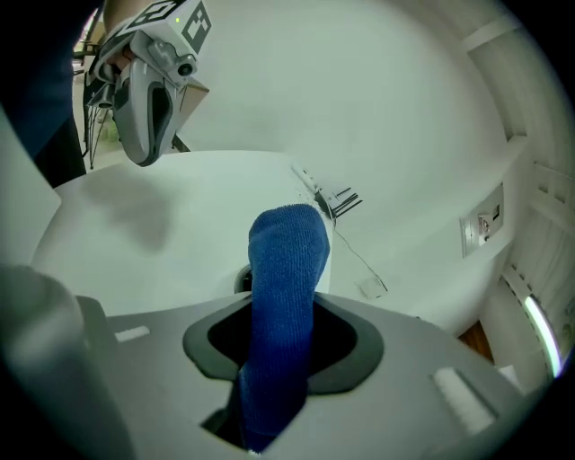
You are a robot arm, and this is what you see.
Question: Distance of pixel (x=296, y=256) from the lens? Use mm. Format: JSON
Answer: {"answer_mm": 91}

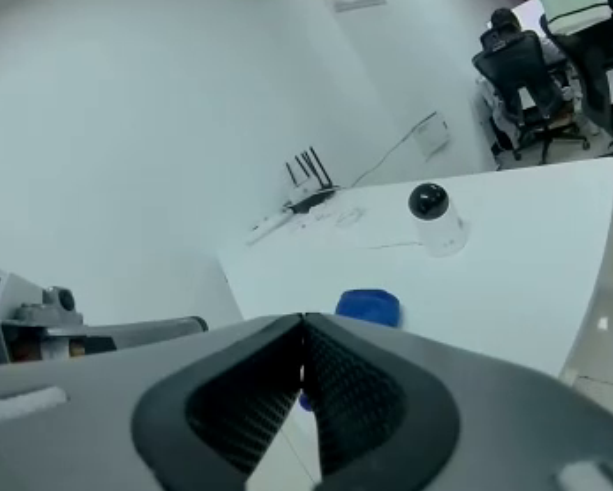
Question: Distance of pixel (x=522, y=82) from the lens? Use mm. Format: JSON
Answer: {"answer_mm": 1322}

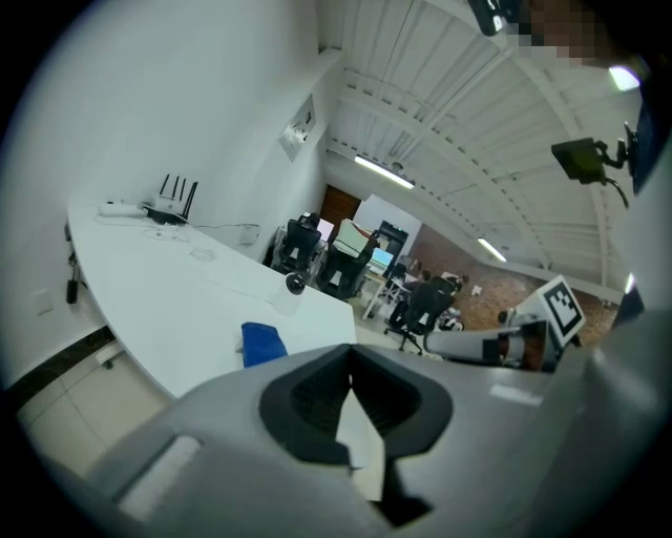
Question: Distance of pixel (x=209, y=234) from the lens? Use mm. Format: JSON
Answer: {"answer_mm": 908}

